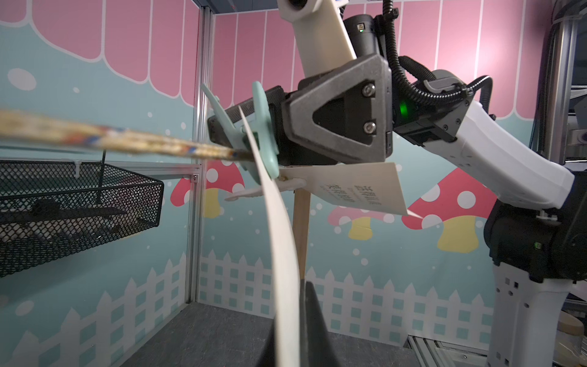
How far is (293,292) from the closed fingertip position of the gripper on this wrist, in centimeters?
2.7

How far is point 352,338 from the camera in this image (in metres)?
0.601

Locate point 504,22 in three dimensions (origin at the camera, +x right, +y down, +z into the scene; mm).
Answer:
(562, -394, 552)

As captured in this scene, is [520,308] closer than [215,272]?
Yes

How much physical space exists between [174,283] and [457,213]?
0.900 m

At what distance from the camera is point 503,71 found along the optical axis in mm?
556

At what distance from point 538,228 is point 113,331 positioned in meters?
0.846

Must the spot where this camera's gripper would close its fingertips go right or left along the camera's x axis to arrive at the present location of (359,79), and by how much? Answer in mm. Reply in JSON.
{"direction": "right", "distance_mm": 38}

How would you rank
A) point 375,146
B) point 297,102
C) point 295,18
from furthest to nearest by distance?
point 295,18, point 375,146, point 297,102

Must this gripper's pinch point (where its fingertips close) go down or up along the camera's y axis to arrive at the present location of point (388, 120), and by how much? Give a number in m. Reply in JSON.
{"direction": "up", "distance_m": 0.091}

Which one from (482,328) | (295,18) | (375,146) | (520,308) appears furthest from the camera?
(482,328)

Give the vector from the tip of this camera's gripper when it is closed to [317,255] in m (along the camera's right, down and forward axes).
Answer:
(0.070, 0.186, 0.574)

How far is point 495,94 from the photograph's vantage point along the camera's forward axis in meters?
0.562

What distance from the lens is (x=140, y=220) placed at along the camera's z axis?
0.371 m

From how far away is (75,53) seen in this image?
38.8 centimetres

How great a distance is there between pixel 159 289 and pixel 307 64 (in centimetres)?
72.9

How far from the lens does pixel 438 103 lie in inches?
8.55

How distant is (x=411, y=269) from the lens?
619mm

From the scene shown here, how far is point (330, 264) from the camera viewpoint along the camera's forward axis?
66.3 cm

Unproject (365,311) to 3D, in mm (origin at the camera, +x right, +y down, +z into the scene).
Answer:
(219, 396, 648)

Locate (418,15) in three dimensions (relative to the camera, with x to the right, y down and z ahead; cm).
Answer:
(35.0, -43.9, 58.9)

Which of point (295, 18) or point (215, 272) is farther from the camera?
point (215, 272)

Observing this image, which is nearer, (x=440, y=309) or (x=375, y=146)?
(x=375, y=146)

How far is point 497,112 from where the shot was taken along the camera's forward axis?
56.2 centimetres

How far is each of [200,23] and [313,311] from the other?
88.8cm

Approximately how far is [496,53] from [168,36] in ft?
3.000

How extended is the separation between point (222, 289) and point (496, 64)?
3.503ft
